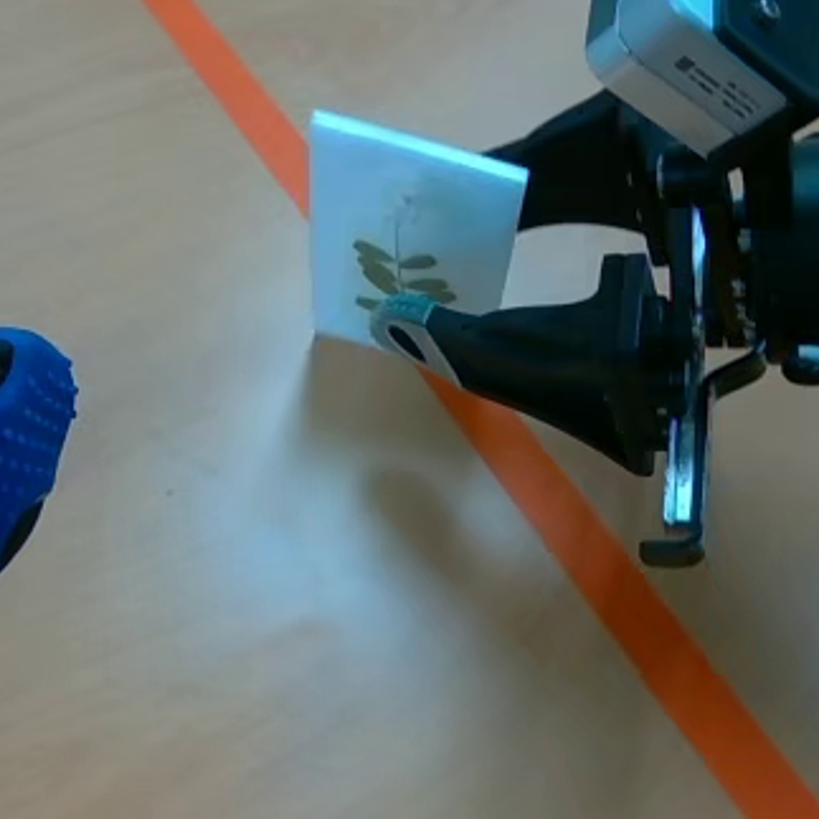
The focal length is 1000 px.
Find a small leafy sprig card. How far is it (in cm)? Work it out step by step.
Position in the image: (412, 214)
Edge pixels: (310, 221), (508, 261)
Apparent span = sqrt((508 - 310)^2 + (261 - 221)^2) = 202 px
Actual span: about 5.8 cm
Depth = focal length * actual span / apparent span = 1000 * 5.8 / 202 = 28.7 cm
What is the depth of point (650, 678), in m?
0.28
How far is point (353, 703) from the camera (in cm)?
27.0
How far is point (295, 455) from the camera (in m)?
0.31
